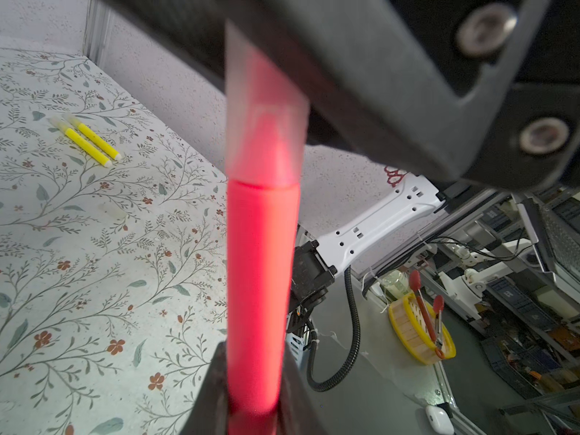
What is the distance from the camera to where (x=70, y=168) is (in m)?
0.370

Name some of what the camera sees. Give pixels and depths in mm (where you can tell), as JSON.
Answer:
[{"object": "pink-red pen", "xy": [258, 282]}, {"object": "clear cap", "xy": [266, 124]}, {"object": "floral table", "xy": [40, 263], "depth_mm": 266}]

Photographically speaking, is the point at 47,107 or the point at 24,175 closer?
the point at 24,175

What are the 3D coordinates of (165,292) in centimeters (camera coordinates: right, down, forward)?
(-19.4, 10.8, 35.3)

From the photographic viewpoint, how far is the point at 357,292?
0.723 m

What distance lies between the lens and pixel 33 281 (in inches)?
9.88

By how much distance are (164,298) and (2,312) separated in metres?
0.173

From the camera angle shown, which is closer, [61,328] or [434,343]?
[61,328]

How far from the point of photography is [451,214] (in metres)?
0.635

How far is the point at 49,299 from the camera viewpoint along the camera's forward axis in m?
0.252

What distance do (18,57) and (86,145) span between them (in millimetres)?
288

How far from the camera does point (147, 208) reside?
427 millimetres

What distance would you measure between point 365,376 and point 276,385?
548 mm

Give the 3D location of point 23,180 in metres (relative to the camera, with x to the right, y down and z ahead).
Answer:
(-0.397, -0.052, 0.308)

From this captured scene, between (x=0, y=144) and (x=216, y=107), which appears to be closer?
(x=0, y=144)

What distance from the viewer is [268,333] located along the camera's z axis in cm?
6.1

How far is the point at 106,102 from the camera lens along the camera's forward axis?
0.537 meters

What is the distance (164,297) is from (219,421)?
1.131ft
